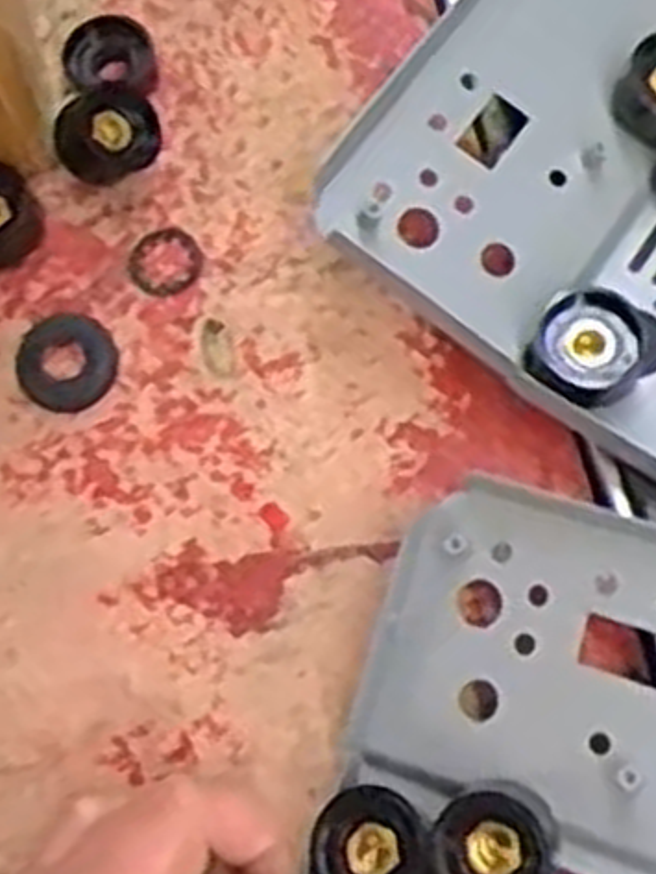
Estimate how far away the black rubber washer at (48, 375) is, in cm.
47.0
